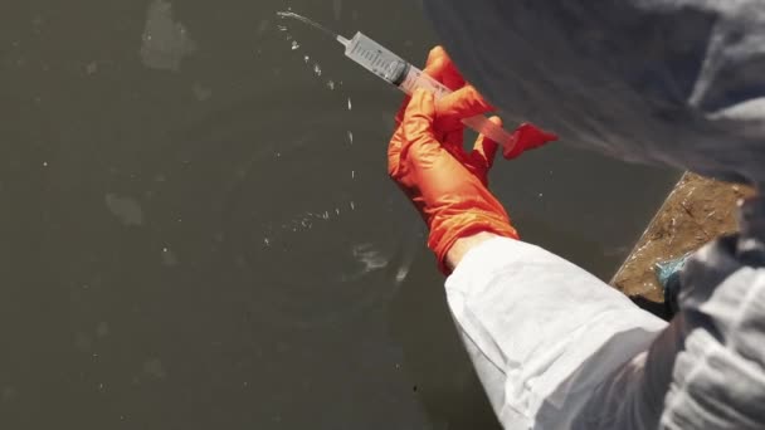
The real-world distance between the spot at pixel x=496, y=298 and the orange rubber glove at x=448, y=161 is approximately 0.141 metres.
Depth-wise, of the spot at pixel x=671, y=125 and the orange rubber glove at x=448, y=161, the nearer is the spot at pixel x=671, y=125.
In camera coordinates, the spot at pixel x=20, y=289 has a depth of 1.150 metres.
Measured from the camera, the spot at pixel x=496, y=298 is 0.929 metres away.
